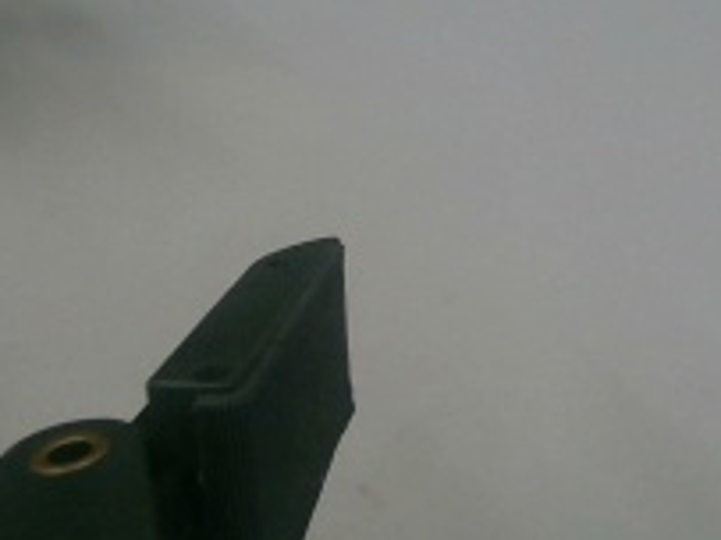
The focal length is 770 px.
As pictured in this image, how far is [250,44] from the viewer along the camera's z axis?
1.171 feet

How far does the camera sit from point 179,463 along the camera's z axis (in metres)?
0.072

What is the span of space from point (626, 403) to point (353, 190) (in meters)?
0.123

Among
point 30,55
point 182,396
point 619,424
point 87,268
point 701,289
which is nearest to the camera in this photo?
point 182,396

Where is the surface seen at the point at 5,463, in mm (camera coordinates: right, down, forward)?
(-29, 16, 69)

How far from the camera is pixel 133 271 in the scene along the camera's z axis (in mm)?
250

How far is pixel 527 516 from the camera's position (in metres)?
0.182

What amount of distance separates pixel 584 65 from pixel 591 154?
0.071 meters

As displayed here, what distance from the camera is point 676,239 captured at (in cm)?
25.0

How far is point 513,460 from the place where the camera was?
0.193 meters

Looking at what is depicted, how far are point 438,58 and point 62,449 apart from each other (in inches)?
11.88

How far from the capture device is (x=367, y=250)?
0.253m

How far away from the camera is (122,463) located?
68 mm

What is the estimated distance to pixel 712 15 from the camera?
371 mm

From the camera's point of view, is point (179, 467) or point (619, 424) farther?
point (619, 424)

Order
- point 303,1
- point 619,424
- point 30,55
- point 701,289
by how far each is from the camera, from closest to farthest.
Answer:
point 619,424, point 701,289, point 30,55, point 303,1

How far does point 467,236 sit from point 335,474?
0.315 feet

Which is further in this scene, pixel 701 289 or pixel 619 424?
pixel 701 289

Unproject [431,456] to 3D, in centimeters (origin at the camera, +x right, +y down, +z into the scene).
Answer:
(1.9, 4.7, 19.6)

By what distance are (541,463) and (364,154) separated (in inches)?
5.62

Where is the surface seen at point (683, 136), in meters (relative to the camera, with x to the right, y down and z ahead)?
(0.130, -0.054, 0.294)

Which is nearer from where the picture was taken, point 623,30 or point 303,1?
point 623,30

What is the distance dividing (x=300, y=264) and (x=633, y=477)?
0.131 m
